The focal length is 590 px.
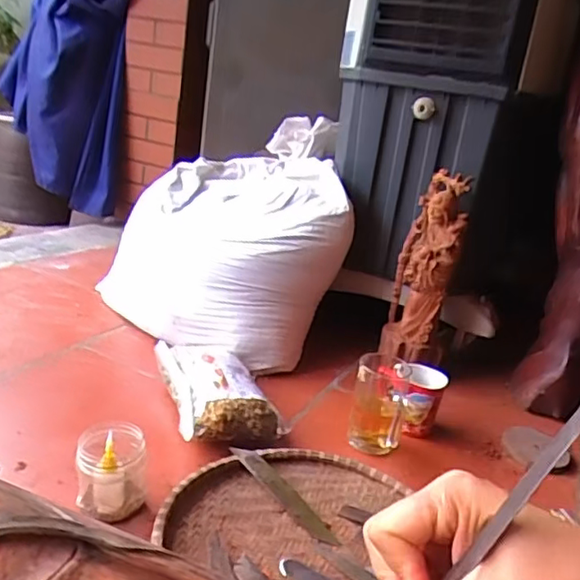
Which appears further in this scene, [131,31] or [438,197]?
[131,31]

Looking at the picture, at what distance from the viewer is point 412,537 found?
261 mm

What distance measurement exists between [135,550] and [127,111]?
170.4 centimetres

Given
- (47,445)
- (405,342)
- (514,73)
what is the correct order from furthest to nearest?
(405,342), (514,73), (47,445)

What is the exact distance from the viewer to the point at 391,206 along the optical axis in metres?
1.332

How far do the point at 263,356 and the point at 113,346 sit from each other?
0.276 m

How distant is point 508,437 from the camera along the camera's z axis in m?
0.938

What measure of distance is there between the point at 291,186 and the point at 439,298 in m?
0.348

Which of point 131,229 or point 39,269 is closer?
point 131,229

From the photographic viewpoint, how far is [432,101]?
98.1 centimetres

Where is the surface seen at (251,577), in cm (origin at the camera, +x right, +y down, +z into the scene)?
(-4.0, 29.5, 60.6)

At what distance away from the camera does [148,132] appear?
1791 mm

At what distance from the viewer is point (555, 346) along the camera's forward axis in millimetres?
1007

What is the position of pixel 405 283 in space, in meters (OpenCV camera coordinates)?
(0.209, -0.011, 1.075)

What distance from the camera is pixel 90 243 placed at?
160.6 cm

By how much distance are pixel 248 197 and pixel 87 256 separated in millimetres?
569

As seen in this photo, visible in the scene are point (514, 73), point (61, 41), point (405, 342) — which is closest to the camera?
point (514, 73)

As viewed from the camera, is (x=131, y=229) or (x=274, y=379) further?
(x=131, y=229)

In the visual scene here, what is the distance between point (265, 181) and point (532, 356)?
60.6cm

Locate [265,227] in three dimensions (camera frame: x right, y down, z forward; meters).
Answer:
(-0.046, -0.114, 1.076)

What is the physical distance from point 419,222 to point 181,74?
1.050 meters

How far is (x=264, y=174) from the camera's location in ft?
4.030

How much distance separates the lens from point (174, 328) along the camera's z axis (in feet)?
3.386
